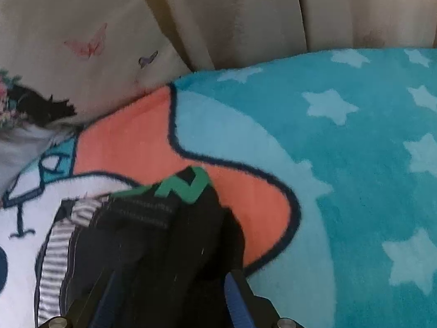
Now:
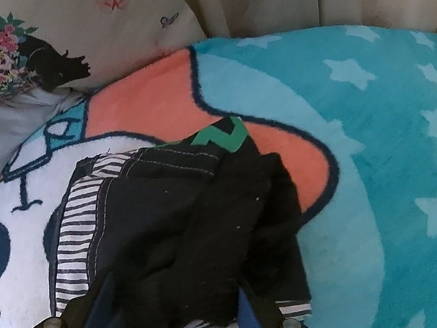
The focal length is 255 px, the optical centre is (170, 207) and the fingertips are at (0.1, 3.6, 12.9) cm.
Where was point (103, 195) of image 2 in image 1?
[73, 242]
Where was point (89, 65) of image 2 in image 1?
[74, 106]
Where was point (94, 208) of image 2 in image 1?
[66, 252]
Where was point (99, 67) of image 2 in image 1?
[84, 107]
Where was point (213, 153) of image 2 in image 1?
[169, 206]
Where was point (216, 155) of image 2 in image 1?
[171, 208]
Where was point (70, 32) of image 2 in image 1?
[52, 79]
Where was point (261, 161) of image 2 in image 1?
[213, 214]
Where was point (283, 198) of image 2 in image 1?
[230, 251]
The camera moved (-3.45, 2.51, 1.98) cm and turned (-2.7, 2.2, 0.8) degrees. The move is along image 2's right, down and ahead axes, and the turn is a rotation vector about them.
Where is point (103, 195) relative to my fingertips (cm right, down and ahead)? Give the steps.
In image 1: (73, 242)
Lens distortion: too large to triangulate
Depth by eye ≈ 15.0 cm
Right of the camera = (x − centre x) × depth ÷ focal length = (103 − 170) × 15.0 ÷ 255 = -3.9 cm
Down from the camera = (y − centre y) × depth ÷ focal length = (195 − 207) × 15.0 ÷ 255 = -0.7 cm
Offset = (right, down, depth) − fingertips = (-3.9, -0.7, 15.0) − (0.1, 3.6, 12.9) = (-4.0, -4.3, 2.1) cm
Would the fingertips close on that exact spot? no
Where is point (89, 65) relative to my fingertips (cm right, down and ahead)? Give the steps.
In image 1: (74, 106)
Lens distortion: noticeable, but triangulation still works here
With the camera's turn undone = (74, 106) rotated by (2.7, -2.2, -0.8) degrees = (59, 92)
Shift in x = 59 − 89 = -30 px
Pixels from centre = 59 − 170 = -111 px
Depth = (focal length × move right − pixels from centre × move ahead) ÷ shift = (255 × (-3.45) − (-111) × 1.98) ÷ (-30) = (-879.75 − (-219.78)) ÷ (-30) = -659.97 ÷ (-30) = 22.0 cm
Right of the camera ≈ -8.2 cm
Down from the camera ≈ -14.5 cm
Offset = (right, down, depth) − fingertips = (-8.2, -14.5, 22.0) − (0.1, 3.6, 12.9) = (-8.3, -18.1, 9.1) cm
Would the fingertips close on that exact spot? no
